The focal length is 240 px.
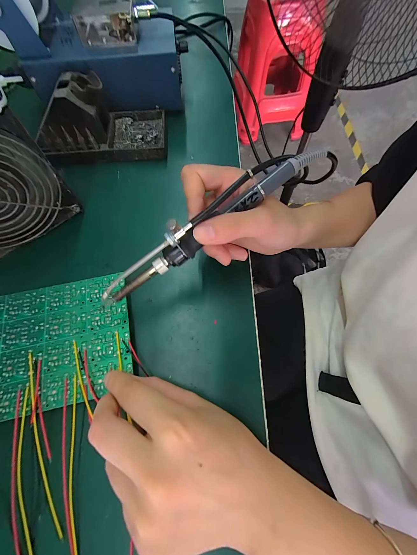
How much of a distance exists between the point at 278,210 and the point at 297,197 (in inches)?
47.93

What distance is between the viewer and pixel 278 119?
1.261 meters

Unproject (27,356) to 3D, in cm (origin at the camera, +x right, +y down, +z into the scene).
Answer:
(-14.7, 6.4, 19.3)

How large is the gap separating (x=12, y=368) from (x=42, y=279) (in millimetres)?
93

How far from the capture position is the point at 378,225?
0.253 metres

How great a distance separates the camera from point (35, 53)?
10.41 inches

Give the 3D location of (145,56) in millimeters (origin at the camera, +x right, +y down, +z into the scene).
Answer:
(-72, -254, 272)

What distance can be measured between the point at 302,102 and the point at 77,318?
1.495 metres

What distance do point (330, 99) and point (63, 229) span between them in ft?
2.044

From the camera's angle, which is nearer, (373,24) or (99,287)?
(99,287)

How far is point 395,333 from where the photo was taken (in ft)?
0.691

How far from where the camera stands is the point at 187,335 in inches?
8.43

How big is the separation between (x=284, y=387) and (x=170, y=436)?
0.793 ft

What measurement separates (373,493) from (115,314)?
0.320m

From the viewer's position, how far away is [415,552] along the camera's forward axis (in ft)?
0.561

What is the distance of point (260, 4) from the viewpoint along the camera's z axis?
104.2 centimetres

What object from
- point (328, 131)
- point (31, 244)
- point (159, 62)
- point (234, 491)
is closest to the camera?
point (234, 491)

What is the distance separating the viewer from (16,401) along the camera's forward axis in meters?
0.179

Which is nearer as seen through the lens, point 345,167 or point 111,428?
point 111,428

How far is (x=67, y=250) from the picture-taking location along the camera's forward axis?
0.264 meters

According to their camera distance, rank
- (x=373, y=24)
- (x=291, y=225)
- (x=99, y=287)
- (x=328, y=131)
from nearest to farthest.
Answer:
1. (x=291, y=225)
2. (x=99, y=287)
3. (x=373, y=24)
4. (x=328, y=131)

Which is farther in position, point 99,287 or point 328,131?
point 328,131

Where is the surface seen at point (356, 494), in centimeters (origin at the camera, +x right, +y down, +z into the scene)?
(16.0, 23.4, 25.5)
